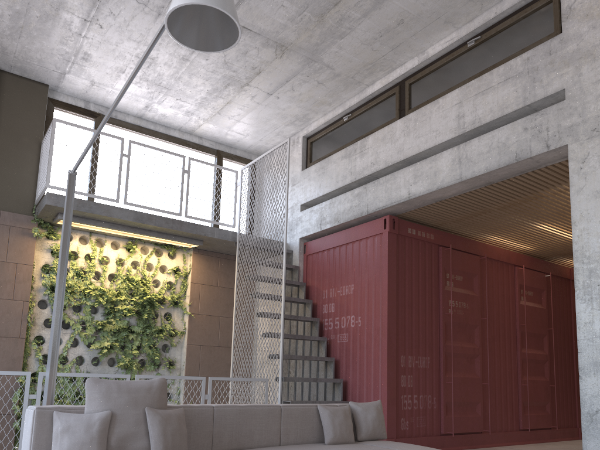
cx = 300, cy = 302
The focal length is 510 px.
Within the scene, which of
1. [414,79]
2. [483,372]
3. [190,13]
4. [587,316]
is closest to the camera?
[190,13]

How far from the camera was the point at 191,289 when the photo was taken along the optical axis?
835cm

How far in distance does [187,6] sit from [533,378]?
25.1ft

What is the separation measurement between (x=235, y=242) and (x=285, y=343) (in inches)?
70.1

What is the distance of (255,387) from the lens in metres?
6.55

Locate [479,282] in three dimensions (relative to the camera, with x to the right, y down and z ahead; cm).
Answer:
(272, -31, 779)

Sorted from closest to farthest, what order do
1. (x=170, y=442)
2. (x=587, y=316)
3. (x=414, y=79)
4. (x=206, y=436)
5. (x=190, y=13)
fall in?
(x=190, y=13) < (x=170, y=442) < (x=206, y=436) < (x=587, y=316) < (x=414, y=79)

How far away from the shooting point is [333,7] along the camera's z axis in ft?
18.8

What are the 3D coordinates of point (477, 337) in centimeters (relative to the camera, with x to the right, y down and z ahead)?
(263, 53, 764)

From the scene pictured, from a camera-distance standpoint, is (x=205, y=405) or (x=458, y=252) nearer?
(x=205, y=405)

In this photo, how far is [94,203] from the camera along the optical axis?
6.80 meters

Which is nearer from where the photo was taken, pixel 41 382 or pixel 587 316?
pixel 587 316

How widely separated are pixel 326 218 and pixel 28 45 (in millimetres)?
4520

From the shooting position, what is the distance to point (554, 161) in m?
5.16

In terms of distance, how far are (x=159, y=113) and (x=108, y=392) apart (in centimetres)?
609

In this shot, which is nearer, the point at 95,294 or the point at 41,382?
the point at 41,382

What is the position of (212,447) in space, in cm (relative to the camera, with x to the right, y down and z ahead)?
(-66, 110, 390)

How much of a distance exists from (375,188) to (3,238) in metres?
5.04

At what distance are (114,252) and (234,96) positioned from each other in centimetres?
296

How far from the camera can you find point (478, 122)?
5.64 m

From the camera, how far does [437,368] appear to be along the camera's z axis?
710cm

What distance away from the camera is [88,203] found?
22.2 ft

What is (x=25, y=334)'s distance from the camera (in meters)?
6.94
